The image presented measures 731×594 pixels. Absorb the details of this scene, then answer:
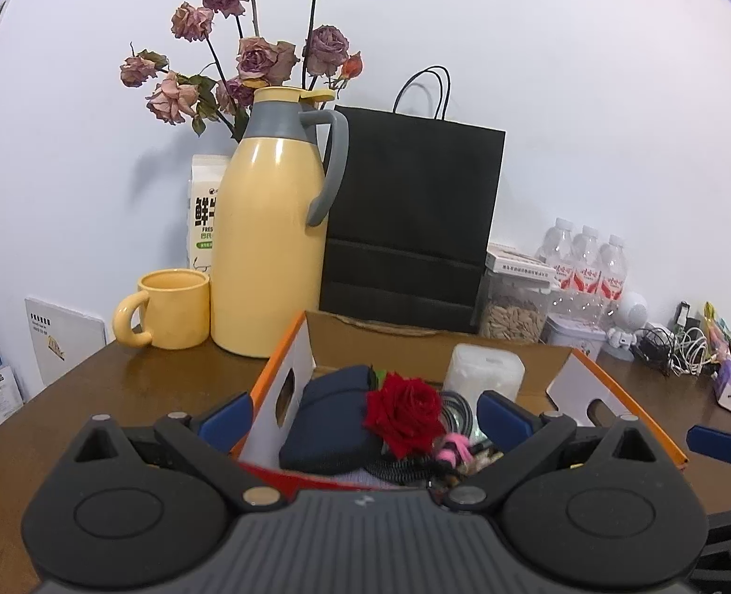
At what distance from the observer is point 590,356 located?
0.491 meters

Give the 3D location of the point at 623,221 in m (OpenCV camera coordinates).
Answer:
(0.513, -0.154, 0.552)

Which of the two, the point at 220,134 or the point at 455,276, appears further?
the point at 220,134

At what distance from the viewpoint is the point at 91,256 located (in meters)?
0.661

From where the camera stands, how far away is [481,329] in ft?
1.694

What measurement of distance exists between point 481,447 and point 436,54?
0.608 m

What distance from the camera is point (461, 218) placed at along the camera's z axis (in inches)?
18.65

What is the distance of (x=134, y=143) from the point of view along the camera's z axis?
1.918 ft

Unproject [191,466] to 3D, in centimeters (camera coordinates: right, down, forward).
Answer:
(-4.0, 3.9, 6.7)

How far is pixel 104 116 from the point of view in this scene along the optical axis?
56.8 cm

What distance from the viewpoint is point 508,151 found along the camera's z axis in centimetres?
54.5

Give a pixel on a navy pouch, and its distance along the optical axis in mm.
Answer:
[330,416], 232 mm

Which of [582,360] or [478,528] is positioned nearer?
[478,528]

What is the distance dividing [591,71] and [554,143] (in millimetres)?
199

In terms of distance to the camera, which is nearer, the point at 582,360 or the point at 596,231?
the point at 582,360

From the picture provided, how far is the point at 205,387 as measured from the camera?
0.319 meters

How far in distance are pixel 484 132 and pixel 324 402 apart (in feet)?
1.339

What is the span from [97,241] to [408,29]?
805 millimetres
